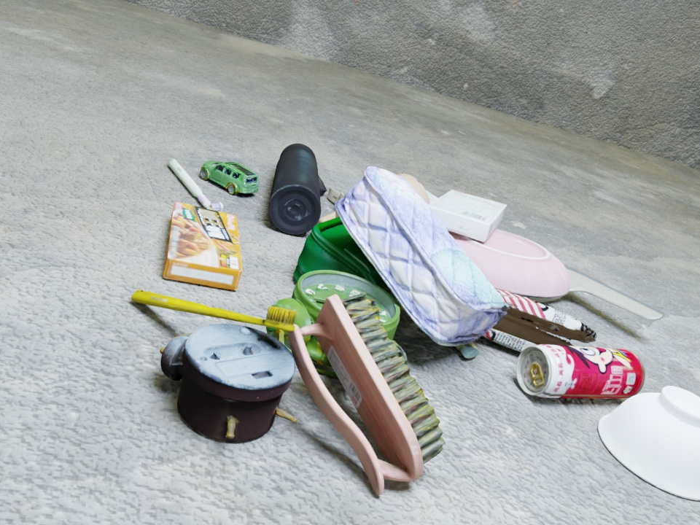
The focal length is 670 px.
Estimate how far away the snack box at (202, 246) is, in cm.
73.1
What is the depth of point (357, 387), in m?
0.47
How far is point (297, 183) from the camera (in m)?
0.93
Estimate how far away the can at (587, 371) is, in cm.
69.2
